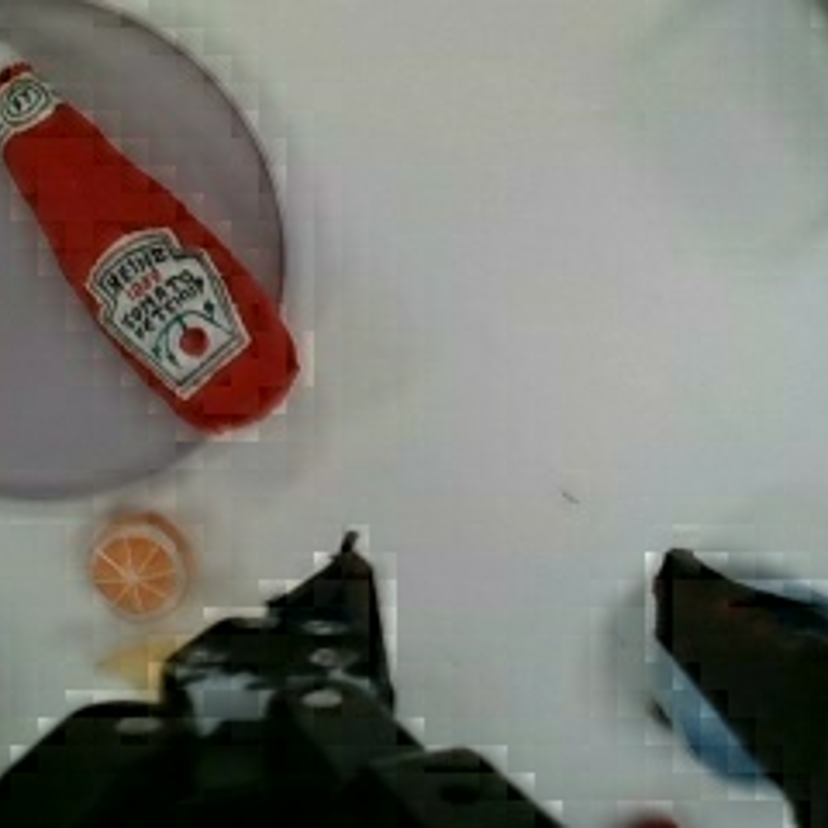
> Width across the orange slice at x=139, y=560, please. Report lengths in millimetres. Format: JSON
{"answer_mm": 47}
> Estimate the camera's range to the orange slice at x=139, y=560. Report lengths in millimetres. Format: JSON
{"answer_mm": 525}
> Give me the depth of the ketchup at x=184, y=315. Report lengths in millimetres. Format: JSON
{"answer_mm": 471}
